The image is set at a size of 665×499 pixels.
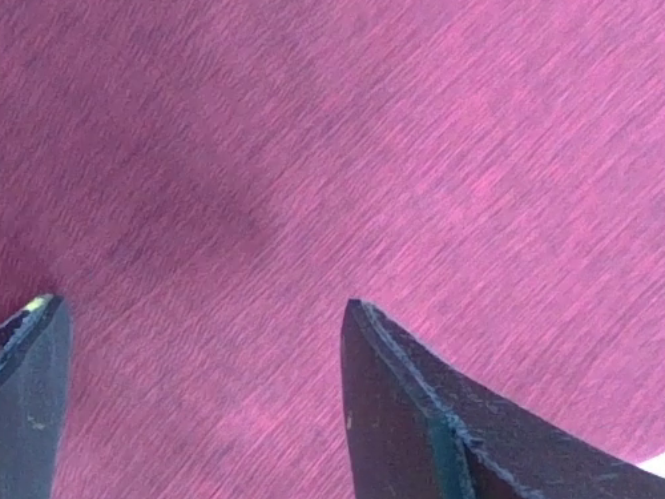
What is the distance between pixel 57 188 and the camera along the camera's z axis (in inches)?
5.46

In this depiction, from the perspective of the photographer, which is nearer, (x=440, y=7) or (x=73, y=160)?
(x=73, y=160)

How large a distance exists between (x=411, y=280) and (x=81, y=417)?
2.96 inches

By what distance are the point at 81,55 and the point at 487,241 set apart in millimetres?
101

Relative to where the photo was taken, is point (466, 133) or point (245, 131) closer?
point (245, 131)

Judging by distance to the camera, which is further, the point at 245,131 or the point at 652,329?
the point at 652,329

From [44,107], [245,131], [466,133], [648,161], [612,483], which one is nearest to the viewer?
[612,483]

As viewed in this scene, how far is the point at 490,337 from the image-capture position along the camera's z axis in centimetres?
20.8

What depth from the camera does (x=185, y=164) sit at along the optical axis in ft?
0.492

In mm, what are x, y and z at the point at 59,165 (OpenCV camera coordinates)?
(-45, -14, 138)

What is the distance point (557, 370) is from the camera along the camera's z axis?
0.218 m

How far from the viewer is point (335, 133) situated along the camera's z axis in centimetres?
16.5

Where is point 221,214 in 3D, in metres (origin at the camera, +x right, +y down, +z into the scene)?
(-0.021, -0.006, 0.158)

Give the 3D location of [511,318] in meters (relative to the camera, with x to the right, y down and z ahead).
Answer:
(0.040, 0.016, 0.208)

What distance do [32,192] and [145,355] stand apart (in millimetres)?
40

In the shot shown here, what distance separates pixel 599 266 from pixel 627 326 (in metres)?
0.017

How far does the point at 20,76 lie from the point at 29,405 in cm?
5.2

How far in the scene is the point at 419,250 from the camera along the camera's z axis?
0.188 metres

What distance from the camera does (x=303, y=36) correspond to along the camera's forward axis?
154 mm

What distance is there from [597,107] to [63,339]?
0.126 metres

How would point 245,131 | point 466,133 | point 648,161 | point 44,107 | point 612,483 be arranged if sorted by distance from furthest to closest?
point 648,161, point 466,133, point 245,131, point 44,107, point 612,483

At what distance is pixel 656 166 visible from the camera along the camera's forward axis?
21.1 centimetres

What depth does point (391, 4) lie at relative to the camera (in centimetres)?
16.1
